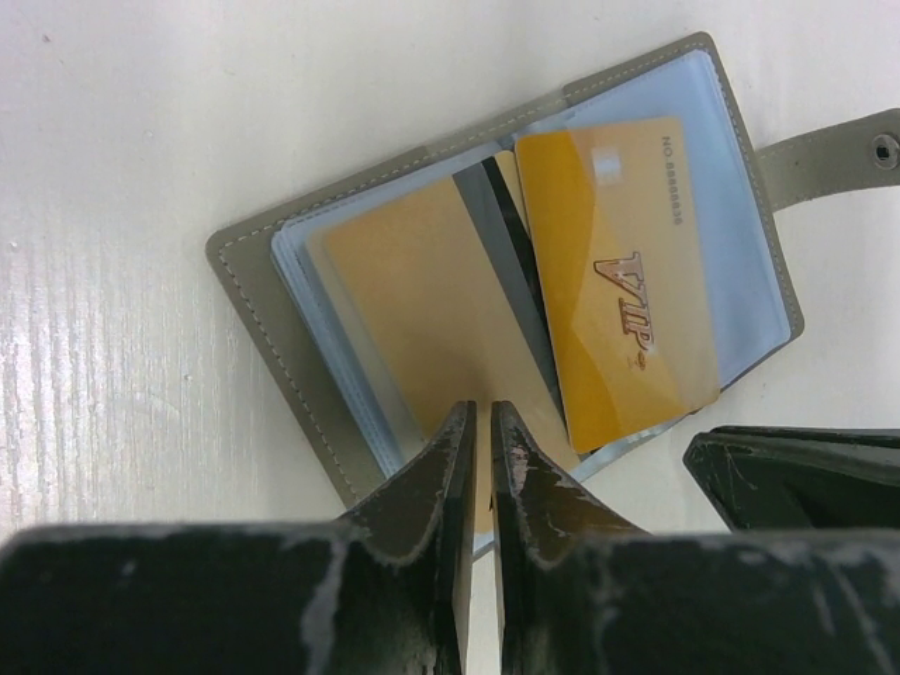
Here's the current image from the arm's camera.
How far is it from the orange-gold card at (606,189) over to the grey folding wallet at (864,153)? 7.6 centimeters
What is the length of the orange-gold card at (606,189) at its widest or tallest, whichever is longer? 8.6 centimeters
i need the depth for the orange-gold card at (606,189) 16.5 centimeters
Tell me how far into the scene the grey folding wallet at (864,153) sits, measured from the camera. 17.2 centimeters
